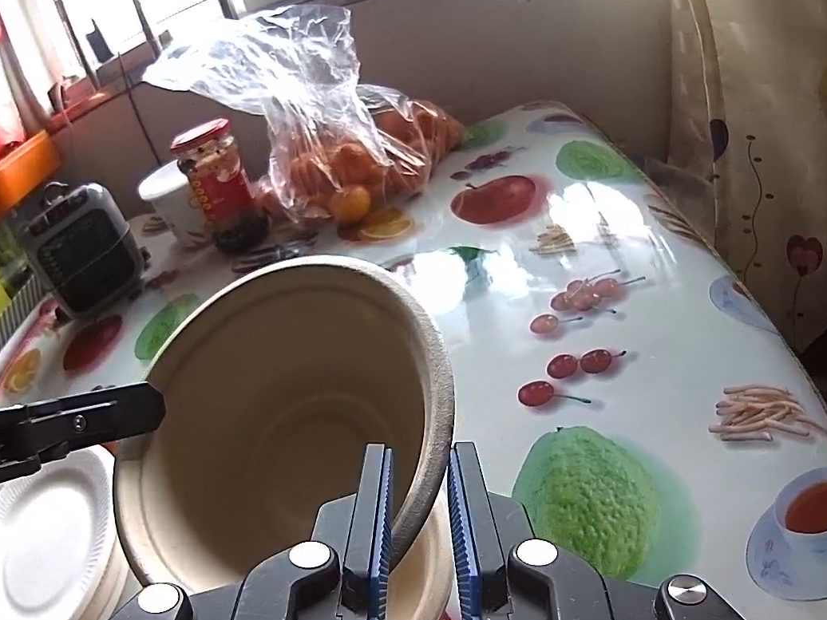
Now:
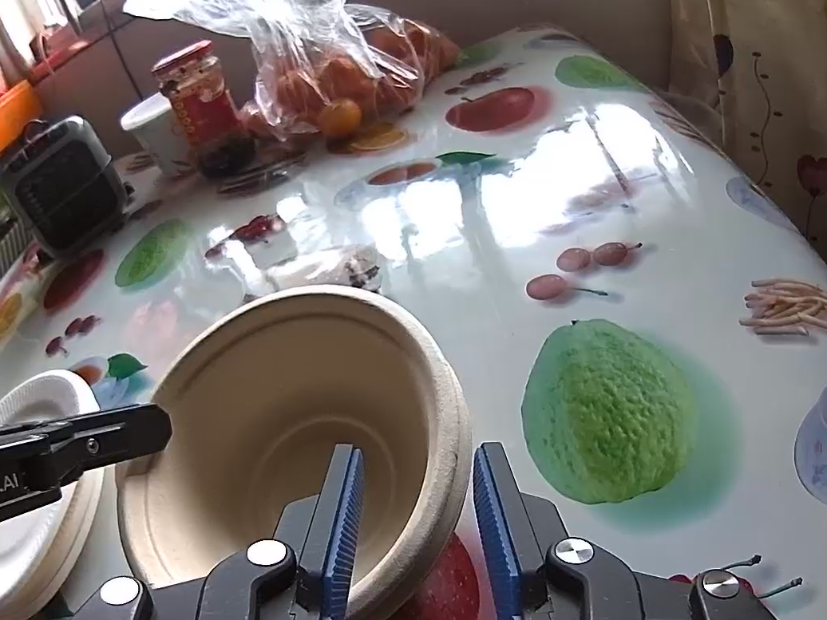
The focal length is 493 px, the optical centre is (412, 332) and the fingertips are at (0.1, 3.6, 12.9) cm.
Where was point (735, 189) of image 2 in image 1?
[718, 291]
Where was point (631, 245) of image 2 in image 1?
[616, 352]
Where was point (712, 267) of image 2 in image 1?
[687, 375]
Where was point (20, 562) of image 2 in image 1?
[53, 613]
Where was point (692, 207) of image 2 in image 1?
[675, 313]
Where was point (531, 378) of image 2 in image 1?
[517, 482]
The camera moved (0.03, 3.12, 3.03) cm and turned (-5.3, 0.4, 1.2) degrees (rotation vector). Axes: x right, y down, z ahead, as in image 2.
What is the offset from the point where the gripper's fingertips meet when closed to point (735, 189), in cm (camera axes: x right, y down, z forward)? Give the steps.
Same point in image 1: (718, 291)
Lens distortion: too large to triangulate
Estimated depth ≈ 24.6 cm
Right of the camera ≈ 19.8 cm
Down from the camera ≈ -8.8 cm
From the fingertips = (right, down, depth) - fingertips = (19.8, -8.8, 24.6) - (0.1, 3.6, 12.9) = (19.7, -12.4, 11.7) cm
Would closing now pinch that exact spot? no
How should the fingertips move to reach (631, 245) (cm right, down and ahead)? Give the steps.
Same point in image 1: (616, 352)
Lens distortion: too large to triangulate
Estimated depth ≈ 24.7 cm
Right of the camera ≈ 12.0 cm
Down from the camera ≈ -4.7 cm
From the fingertips = (right, down, depth) - fingertips = (12.0, -4.7, 24.7) - (0.1, 3.6, 12.9) = (11.9, -8.3, 11.8) cm
Would closing now pinch that exact spot? no
